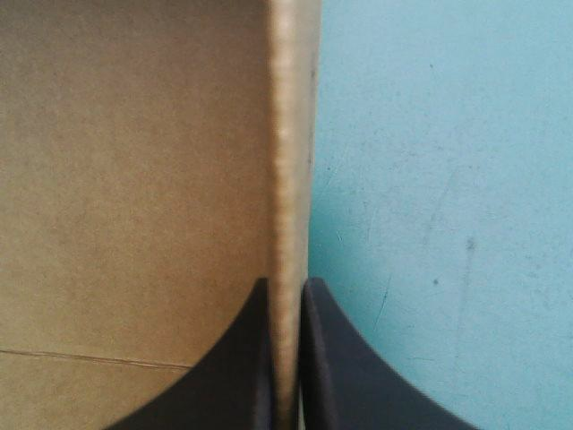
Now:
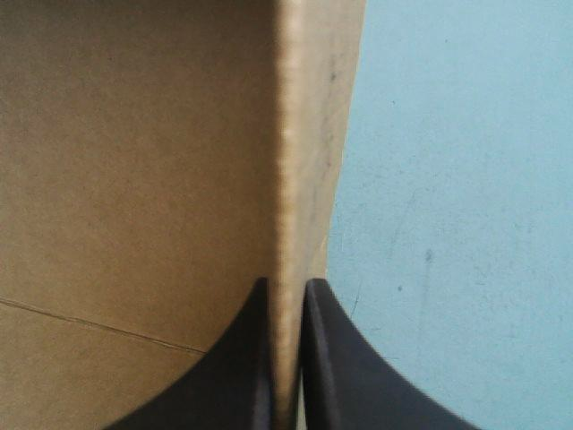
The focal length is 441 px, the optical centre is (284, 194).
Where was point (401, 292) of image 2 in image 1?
[437, 286]
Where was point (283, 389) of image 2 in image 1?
moved
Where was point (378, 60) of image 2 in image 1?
[412, 16]
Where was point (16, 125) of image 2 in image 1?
out of view
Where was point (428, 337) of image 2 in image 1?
[468, 336]
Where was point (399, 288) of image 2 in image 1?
[435, 282]
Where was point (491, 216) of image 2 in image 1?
[549, 196]
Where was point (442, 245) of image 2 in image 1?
[487, 232]
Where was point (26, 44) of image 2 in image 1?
out of view
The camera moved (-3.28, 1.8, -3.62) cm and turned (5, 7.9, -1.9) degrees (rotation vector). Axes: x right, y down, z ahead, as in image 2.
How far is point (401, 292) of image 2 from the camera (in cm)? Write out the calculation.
Match in image 1: (437, 286)
Lens distortion: small
Without the rotation = (437, 286) rotated by (-5, -7.9, 1.9) degrees = (371, 327)
Disparity in y = 327 − 292 = 35 px
Pixels from centre = 327 − 194 = 133 px
Depth = (focal length × move down − pixels from centre × move ahead) ÷ disparity = (441 × 1.8 − 133 × (-3.62)) ÷ 35 = (793.8 − (-481.46)) ÷ 35 = 1275.26 ÷ 35 = 36.4 cm
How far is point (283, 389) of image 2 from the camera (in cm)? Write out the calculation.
Match in image 1: it moved, so can't triangulate
Estimated depth ≈ 9.4 cm
